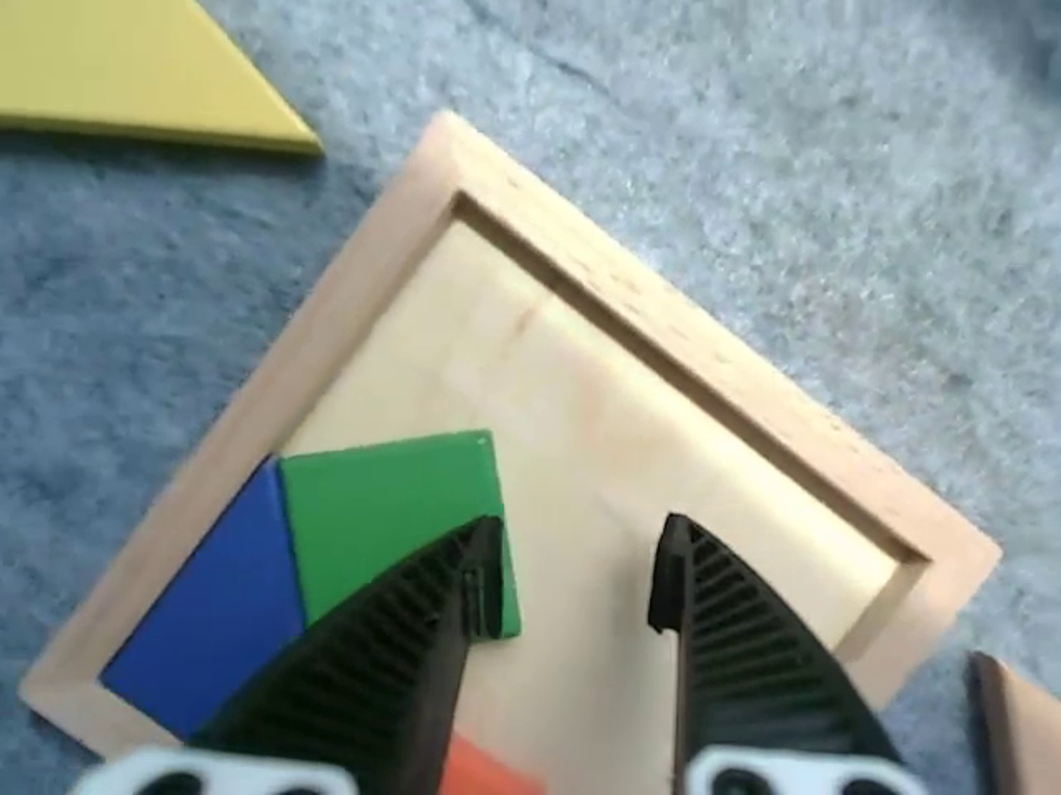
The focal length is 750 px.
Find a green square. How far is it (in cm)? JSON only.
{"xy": [367, 505], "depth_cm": 12.2}
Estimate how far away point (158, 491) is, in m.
0.131
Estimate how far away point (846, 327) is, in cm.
13.6
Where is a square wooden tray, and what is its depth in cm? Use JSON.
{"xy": [476, 305], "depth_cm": 13.0}
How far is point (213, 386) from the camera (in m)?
0.131
